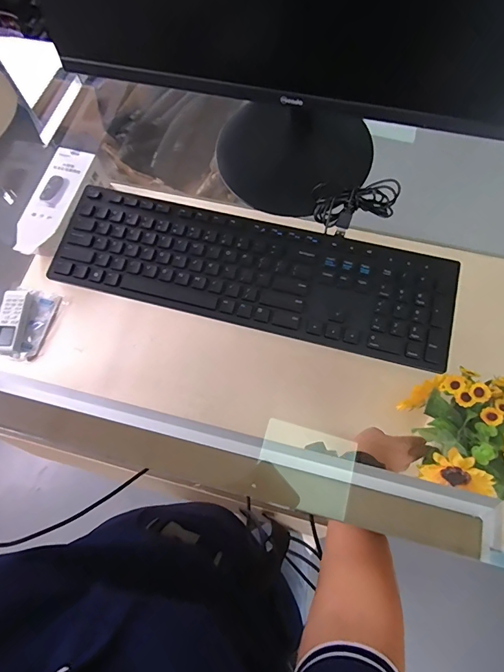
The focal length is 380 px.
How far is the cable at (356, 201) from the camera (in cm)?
43.8
